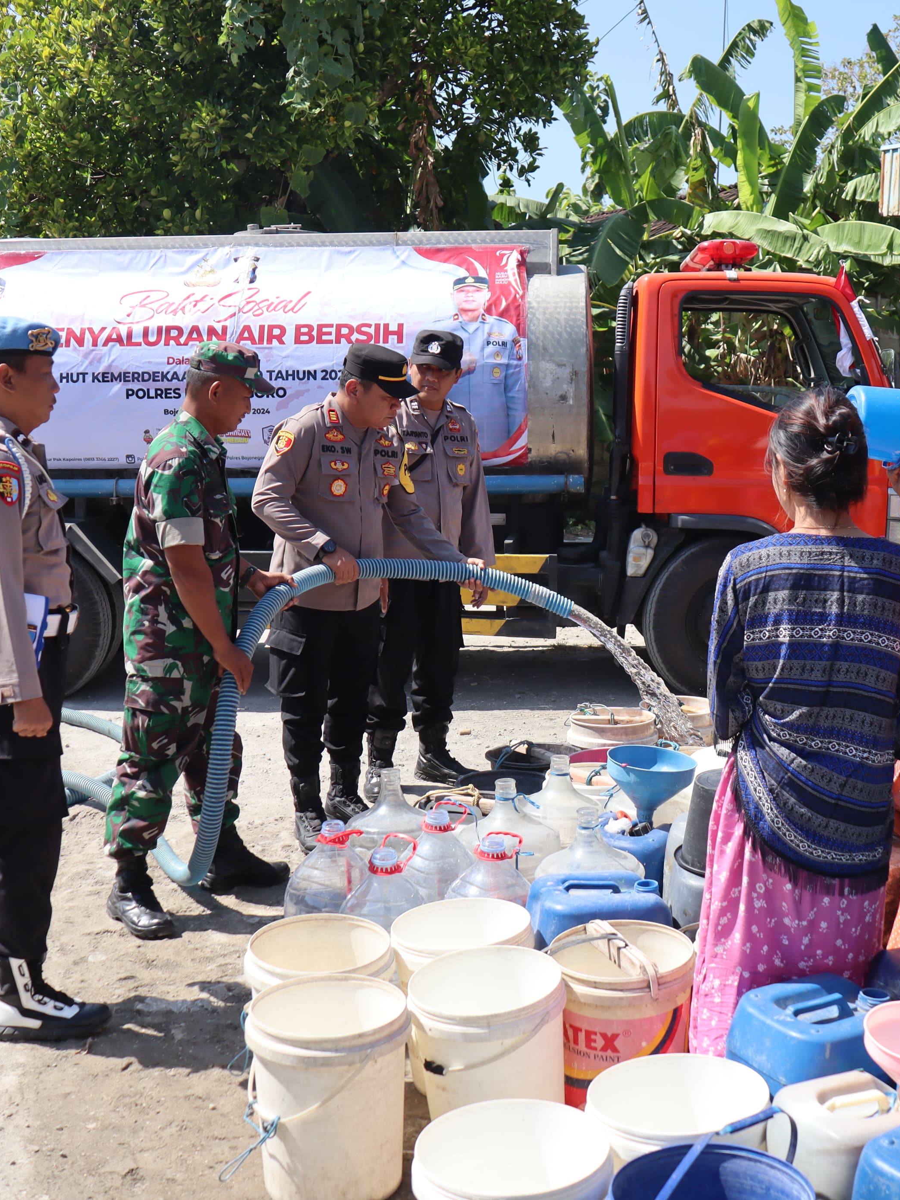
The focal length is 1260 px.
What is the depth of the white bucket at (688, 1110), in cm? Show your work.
Edges: (585, 1113), (768, 1087)
Actual size ≈ 37.2 cm
Size in the image = √((768 − 585)² + (1113 − 1087)²) = 185 px
Depth = focal length × actual size ÷ size in the image = 1260 × 37.2 ÷ 185 = 253.4 cm
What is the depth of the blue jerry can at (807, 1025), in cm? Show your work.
Edges: (739, 1001), (888, 1000)
Actual size ≈ 31.2 cm
Size in the image = √((888 − 739)² + (1001 − 1000)²) = 149 px
Depth = focal length × actual size ÷ size in the image = 1260 × 31.2 ÷ 149 = 263.8 cm
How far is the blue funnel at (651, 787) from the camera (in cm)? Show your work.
Edges: (606, 766), (695, 766)
Actual size ≈ 30.9 cm
Size in the image = 695 − 606 = 89 px
Depth = focal length × actual size ÷ size in the image = 1260 × 30.9 ÷ 89 = 437.5 cm
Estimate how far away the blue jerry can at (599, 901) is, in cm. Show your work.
Edges: (526, 906), (658, 883)
Actual size ≈ 35.3 cm
Size in the image = √((658 − 526)² + (906 − 883)²) = 134 px
Depth = focal length × actual size ÷ size in the image = 1260 × 35.3 ÷ 134 = 331.9 cm
